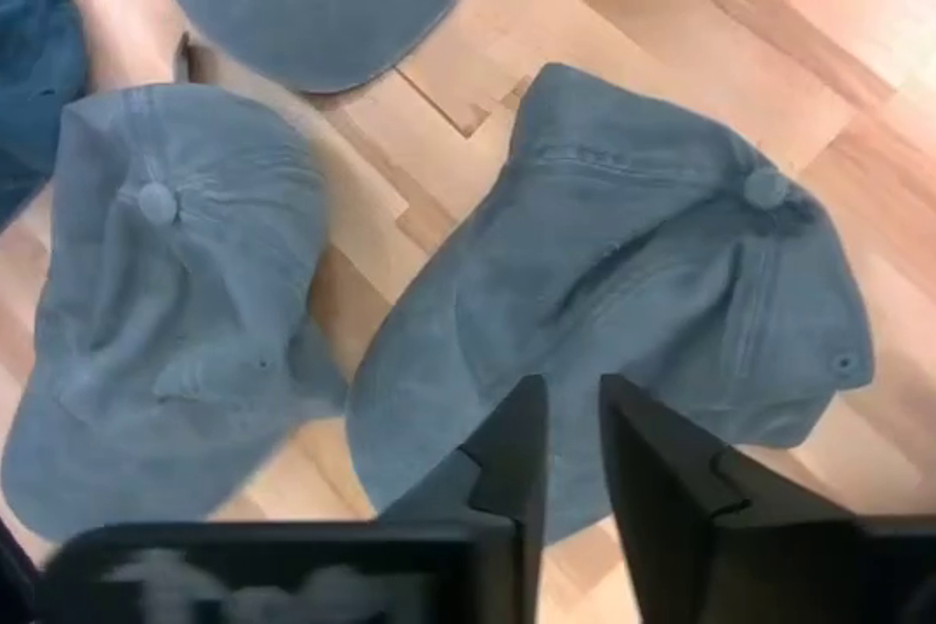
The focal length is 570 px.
How far must the fingertips go to be at the top button at x=767, y=182?
Answer:
The gap is 18.6 cm.
What move in the plane normal to the approach direction makes the tool tip face the cap at x=319, y=44 head-on?
Answer:
12.9 cm to the left and 8.5 cm up, then it's aligned.
How far should I advance the hand so its fingertips are level with the cap at x=319, y=44?
Answer:
24.6 cm along the approach axis.
How far would my fingertips travel in a straight line to get to the denim at x=640, y=262?
Answer:
16.5 cm.
